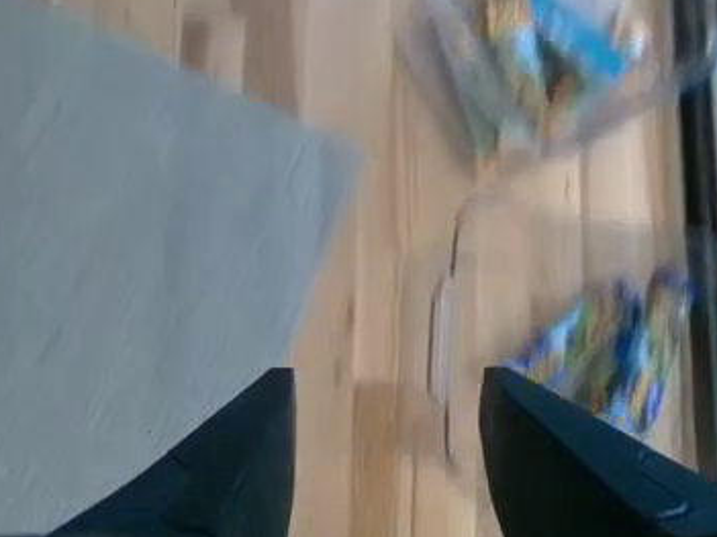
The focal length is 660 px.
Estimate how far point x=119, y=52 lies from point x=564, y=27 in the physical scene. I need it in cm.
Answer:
32.3
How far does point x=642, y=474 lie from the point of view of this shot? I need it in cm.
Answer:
6.8
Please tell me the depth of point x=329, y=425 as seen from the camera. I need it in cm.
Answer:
44.1
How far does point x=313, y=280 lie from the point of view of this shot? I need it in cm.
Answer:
45.5
